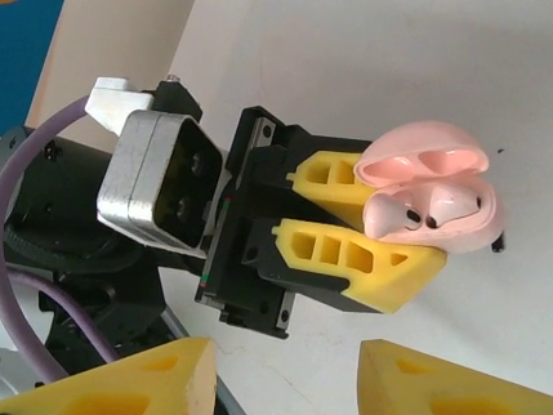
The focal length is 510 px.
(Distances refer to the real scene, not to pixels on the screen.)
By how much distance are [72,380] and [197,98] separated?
527 mm

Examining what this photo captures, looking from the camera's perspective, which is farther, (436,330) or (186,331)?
(186,331)

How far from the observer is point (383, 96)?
14.69 inches

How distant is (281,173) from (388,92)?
18.7 centimetres

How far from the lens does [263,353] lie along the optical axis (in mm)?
430

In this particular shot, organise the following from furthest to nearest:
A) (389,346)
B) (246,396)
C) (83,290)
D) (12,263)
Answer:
(246,396) → (83,290) → (12,263) → (389,346)

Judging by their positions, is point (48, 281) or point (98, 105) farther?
point (48, 281)

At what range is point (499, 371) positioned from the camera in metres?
0.28

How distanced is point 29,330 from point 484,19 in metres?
0.31

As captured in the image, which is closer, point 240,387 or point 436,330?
point 436,330

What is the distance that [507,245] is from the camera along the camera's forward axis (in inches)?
11.43

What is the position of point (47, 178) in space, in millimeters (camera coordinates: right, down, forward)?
(-112, -14, 245)

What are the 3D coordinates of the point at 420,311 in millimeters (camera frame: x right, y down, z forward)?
(92, 66, 326)

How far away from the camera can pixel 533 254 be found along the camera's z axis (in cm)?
27.9

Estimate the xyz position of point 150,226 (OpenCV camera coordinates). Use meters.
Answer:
(-0.043, 0.006, 0.171)

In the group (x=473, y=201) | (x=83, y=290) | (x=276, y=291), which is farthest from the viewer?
(x=83, y=290)

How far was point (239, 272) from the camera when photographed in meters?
0.22

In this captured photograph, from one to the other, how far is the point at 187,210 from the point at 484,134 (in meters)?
0.21

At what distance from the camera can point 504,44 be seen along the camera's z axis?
0.31m

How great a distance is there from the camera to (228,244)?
0.22 metres

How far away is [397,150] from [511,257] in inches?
6.02

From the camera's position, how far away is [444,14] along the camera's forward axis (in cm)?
34.4

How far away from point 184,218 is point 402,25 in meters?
0.26
